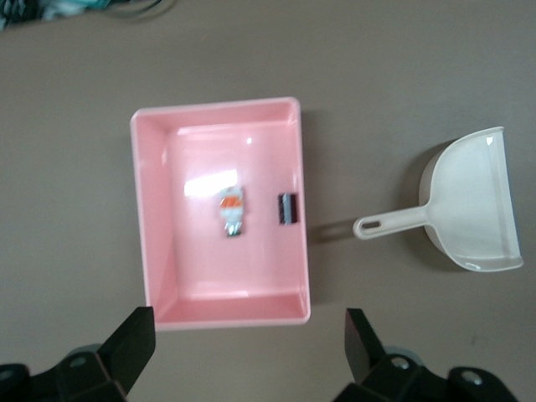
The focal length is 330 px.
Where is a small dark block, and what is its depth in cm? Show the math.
Location: (288, 208)
Opposite edges: (287, 192), (288, 223)
Apparent size = √((288 - 287)² + (223 - 192)²) = 31 px
Real size ≈ 5.2 cm
Depth = focal length × real size / apparent size = 330 × 5.2 / 31 = 55.4 cm
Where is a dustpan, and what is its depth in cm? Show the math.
Location: (469, 201)
Opposite edges: (356, 220), (510, 197)
Apparent size = √((510 - 356)² + (220 - 197)²) = 156 px
Real size ≈ 26.3 cm
Depth = focal length × real size / apparent size = 330 × 26.3 / 156 = 55.6 cm
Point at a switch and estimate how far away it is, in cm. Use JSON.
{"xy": [232, 213], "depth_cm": 56.1}
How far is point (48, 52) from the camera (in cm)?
57.0
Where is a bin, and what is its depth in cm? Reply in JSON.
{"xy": [159, 251], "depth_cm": 51.8}
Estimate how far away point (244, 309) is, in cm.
51.6
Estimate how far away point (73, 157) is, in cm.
57.3
